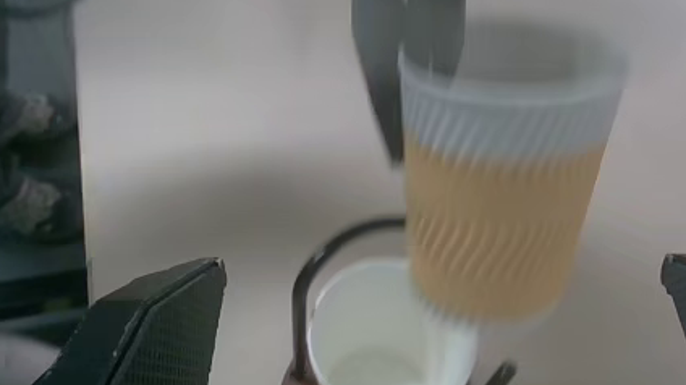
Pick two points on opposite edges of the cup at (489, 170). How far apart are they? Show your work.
True span ≈ 5.2 cm
Endpoints: (406, 170), (597, 170)
Span in pixels = 597 − 406 = 191 px
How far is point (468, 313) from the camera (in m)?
0.195
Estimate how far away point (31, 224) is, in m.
1.149
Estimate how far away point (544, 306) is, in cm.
19.6
